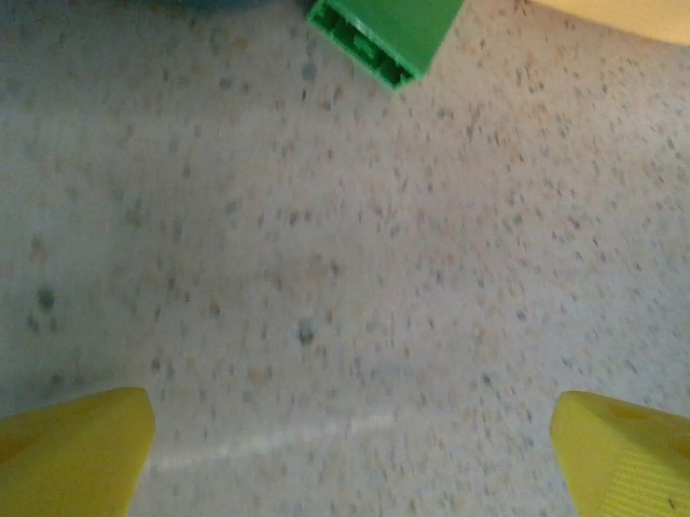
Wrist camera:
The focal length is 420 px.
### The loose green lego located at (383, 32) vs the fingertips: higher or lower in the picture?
higher

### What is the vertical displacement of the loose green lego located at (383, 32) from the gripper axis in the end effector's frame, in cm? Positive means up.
7.6

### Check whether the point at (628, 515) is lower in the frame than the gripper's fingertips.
yes

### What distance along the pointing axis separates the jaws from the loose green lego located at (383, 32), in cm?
4.8

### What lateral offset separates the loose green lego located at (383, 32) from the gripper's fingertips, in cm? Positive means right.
0.7

